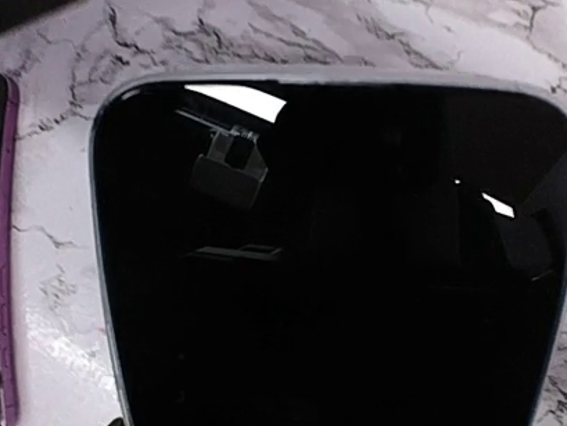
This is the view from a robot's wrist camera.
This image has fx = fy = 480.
Q1. Please determine whether the point at [437, 43] is closer to the camera than the point at [118, 347]. True or false?
A1. False

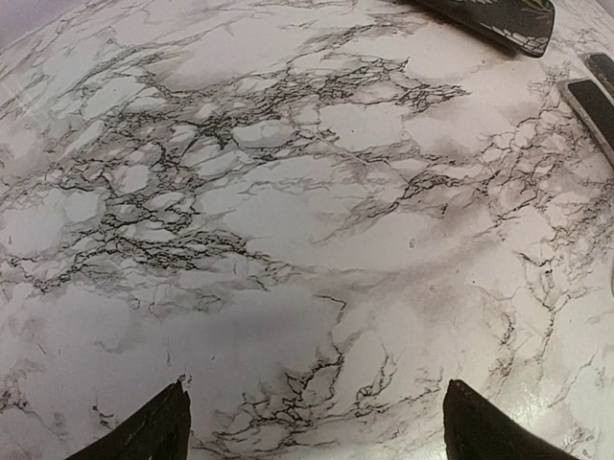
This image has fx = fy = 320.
Q2. Please determine whether the point at [493, 72] is closer to the camera than the point at [392, 334]. True or false?
A2. False

